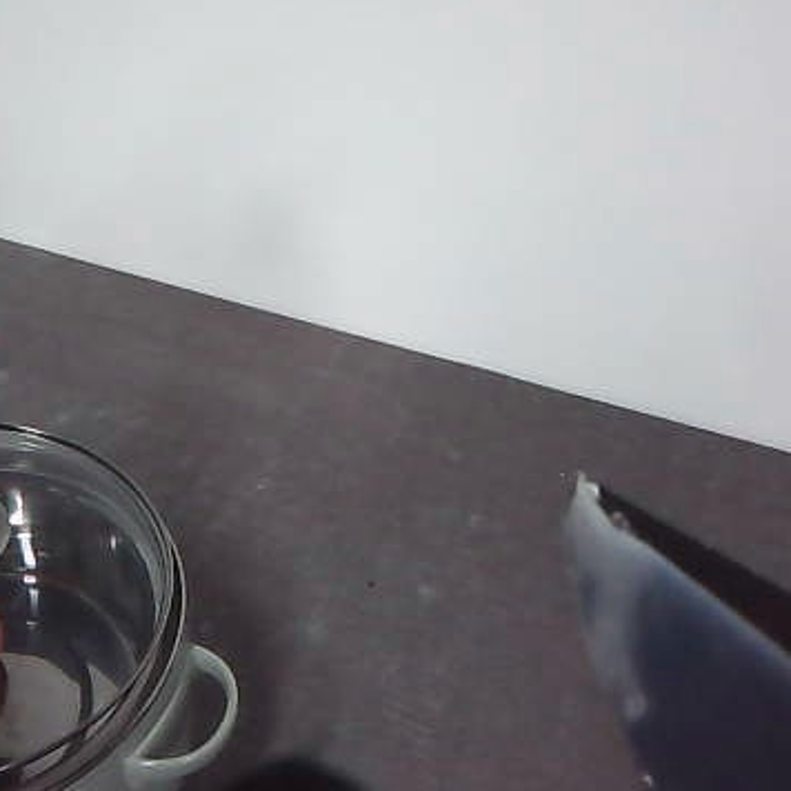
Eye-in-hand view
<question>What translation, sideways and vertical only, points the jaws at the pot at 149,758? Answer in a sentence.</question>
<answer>Depth aside, aligning with the pot at 149,758 needs a move of 2.3 inches left and 11.4 inches down.</answer>
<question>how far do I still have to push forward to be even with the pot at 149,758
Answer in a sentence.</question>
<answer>To be level with the pot at 149,758, the gripper must still advance 9.6 inches.</answer>
